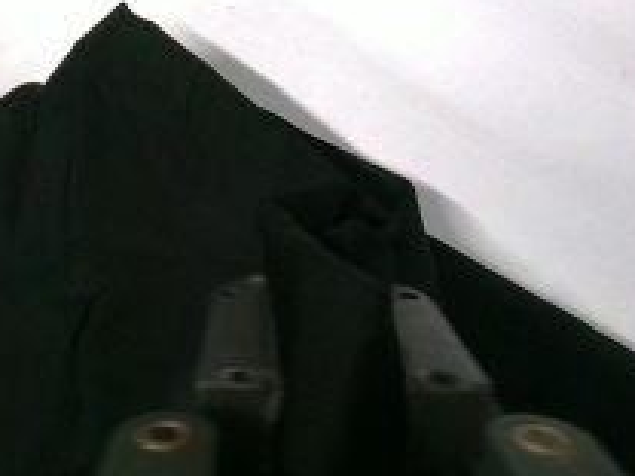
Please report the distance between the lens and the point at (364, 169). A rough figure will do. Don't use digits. thirteen centimetres
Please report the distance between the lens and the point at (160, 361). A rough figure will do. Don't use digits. thirteen centimetres
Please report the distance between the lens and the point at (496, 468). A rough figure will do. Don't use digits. seven centimetres
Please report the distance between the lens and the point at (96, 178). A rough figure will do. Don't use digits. sixteen centimetres
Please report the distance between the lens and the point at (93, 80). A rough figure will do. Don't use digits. eighteen centimetres
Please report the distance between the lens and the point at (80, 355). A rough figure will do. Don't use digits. fourteen centimetres
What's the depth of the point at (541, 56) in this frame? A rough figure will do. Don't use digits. fourteen centimetres
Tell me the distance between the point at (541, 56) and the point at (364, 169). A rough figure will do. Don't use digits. four centimetres
